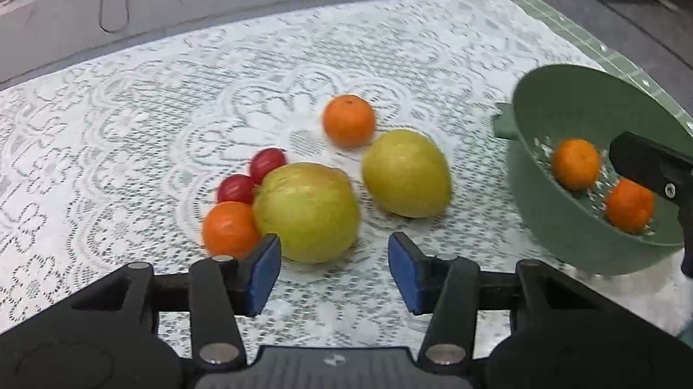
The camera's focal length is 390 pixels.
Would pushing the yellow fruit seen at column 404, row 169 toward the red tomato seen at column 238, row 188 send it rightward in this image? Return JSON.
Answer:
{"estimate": "no"}
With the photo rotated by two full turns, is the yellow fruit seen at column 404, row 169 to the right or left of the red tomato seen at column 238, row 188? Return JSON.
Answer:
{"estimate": "right"}
